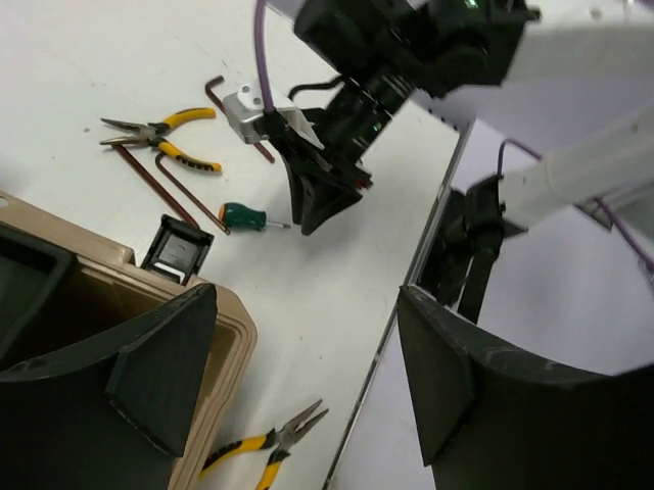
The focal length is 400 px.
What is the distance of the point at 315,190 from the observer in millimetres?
392

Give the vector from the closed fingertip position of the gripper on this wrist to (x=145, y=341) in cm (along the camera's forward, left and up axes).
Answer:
(-5.7, 3.5, -0.5)

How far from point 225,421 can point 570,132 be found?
2.486ft

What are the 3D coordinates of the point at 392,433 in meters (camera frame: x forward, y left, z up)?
(0.512, -0.095, -0.237)

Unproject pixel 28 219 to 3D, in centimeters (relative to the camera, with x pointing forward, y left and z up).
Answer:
(30.0, 22.0, 2.2)

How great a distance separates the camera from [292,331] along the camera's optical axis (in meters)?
0.52

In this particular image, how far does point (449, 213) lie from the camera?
663 millimetres

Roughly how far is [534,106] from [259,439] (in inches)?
28.00

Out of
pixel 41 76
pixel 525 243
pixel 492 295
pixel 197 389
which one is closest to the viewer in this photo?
pixel 197 389

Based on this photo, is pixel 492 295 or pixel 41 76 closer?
pixel 41 76

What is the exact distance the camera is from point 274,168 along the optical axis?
59.4cm

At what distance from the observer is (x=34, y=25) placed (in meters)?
0.55

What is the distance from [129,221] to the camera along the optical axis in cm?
49.8

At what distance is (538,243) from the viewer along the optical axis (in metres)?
0.72

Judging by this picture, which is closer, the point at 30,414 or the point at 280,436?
the point at 30,414

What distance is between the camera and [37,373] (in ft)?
0.22

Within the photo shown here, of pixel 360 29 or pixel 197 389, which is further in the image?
pixel 360 29

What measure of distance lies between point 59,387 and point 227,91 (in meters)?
0.62

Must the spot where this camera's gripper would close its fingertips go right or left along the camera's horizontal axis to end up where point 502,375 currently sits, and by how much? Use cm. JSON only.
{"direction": "right", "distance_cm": 3.6}

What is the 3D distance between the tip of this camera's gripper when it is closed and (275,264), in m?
0.40

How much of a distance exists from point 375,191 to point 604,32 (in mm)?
380

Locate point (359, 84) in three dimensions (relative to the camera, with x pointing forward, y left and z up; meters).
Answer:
(0.350, -0.035, 0.144)

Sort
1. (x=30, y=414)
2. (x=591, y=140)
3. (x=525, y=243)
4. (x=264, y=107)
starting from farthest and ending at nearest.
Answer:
1. (x=525, y=243)
2. (x=591, y=140)
3. (x=264, y=107)
4. (x=30, y=414)

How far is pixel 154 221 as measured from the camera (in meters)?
0.51

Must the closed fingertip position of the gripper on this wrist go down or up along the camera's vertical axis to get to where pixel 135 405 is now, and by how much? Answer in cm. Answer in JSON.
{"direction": "down", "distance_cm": 1.8}

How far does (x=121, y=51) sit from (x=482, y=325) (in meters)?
0.68

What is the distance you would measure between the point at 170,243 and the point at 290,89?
0.38m
